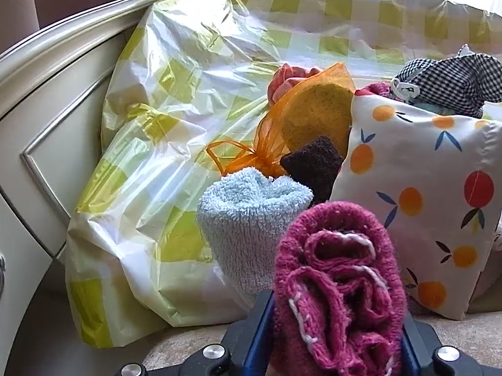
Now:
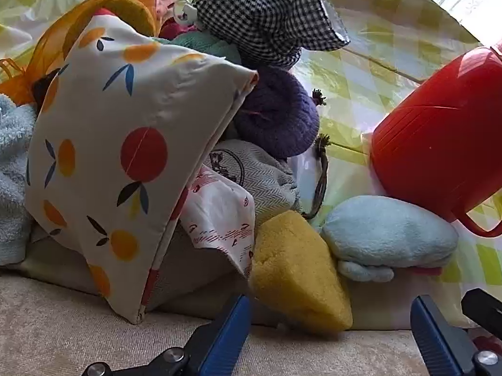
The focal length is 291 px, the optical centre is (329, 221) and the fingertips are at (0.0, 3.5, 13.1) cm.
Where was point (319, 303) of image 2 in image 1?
out of view
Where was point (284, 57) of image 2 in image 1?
[478, 110]
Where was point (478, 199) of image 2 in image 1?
out of view
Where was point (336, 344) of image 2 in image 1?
out of view
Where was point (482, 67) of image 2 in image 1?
out of view
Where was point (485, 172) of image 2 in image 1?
out of view
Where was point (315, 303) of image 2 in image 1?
out of view
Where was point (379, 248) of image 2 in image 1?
out of view
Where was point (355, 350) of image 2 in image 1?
out of view
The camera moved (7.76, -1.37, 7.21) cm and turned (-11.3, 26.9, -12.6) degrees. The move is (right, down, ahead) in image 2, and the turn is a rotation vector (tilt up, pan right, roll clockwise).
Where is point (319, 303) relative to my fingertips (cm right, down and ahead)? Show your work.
In image 1: out of view, so can't triangulate
Depth by eye ~ 13.9 cm
Right of the camera = (x - centre x) * depth / focal length = (319 - 329) * 13.9 / 291 = -0.5 cm
Down from the camera = (y - centre y) * depth / focal length = (303 - 221) * 13.9 / 291 = 3.9 cm
From the fingertips = (right, down, depth) - fingertips = (-0.5, 3.9, 13.9) - (0.0, 3.5, 13.1) = (-0.5, 0.4, 0.8) cm
Is that point where the fingertips would close? maybe
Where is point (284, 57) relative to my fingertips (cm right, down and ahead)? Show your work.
In image 1: (478, 110)
Lens distortion: too large to triangulate
Depth by eye ~ 17.5 cm
Right of the camera ~ -3.1 cm
Down from the camera ~ -11.3 cm
From the fingertips = (right, down, depth) - fingertips = (-3.1, -11.3, 17.5) - (0.0, 3.5, 13.1) = (-3.1, -14.8, 4.4) cm
Is that point where the fingertips would close? no
